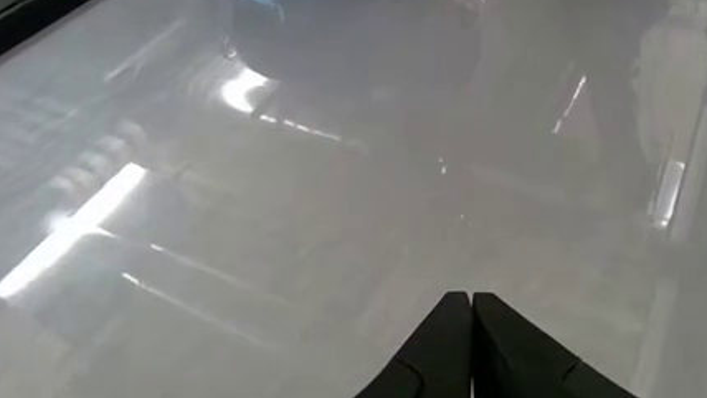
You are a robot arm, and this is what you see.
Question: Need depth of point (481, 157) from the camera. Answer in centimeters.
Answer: 25.8 cm.

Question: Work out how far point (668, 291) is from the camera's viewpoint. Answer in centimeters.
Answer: 18.8 cm.

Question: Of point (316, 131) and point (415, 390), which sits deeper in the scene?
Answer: Point (316, 131).

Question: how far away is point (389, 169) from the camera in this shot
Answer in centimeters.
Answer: 26.5 cm.

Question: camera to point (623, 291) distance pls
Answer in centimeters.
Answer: 19.2 cm.

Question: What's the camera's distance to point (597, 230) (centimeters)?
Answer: 21.4 cm.

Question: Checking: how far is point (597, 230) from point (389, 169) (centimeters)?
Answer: 10.3 cm.

